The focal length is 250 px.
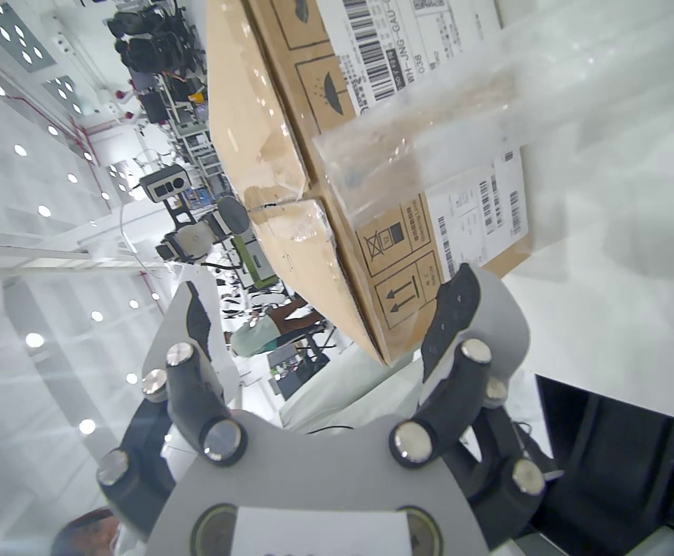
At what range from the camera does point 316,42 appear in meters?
0.118

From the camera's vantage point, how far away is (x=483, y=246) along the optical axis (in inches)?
7.22

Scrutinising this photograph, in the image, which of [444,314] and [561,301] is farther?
[561,301]

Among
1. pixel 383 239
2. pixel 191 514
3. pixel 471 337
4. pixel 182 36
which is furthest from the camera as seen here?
pixel 182 36

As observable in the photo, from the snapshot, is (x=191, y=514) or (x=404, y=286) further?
(x=404, y=286)

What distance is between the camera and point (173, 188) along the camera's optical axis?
15.10 inches

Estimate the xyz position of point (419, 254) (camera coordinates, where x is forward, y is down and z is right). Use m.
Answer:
(0.160, -0.010, 0.058)

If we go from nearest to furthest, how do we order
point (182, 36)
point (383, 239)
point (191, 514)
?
point (191, 514), point (383, 239), point (182, 36)

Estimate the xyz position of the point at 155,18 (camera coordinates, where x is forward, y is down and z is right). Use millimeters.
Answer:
(3110, -3508, -2404)

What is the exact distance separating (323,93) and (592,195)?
186mm

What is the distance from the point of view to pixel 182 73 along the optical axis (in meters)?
3.670

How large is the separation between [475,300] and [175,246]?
0.387 m

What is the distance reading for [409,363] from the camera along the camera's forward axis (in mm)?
787

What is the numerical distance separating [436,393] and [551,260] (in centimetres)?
20.6

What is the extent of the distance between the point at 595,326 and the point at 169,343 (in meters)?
0.289

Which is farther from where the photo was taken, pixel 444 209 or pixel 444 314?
pixel 444 209

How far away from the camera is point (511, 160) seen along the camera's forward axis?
178mm

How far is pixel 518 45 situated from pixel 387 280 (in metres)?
0.178

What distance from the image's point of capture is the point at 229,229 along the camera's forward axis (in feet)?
1.277

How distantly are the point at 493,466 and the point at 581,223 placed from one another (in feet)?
0.624

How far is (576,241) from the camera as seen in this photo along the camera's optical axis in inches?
6.83

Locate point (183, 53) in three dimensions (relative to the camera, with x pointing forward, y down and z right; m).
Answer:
(3.477, -3.228, -2.155)

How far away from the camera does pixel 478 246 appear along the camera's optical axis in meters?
0.181
